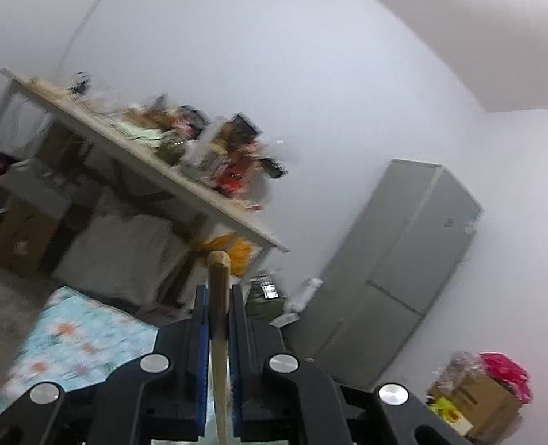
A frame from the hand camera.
direct distance point (418, 295)–point (399, 210) (feet) ... 2
camera range to point (399, 210) (feet) ... 7
point (62, 35)–point (488, 0) distance (feet) ... 10
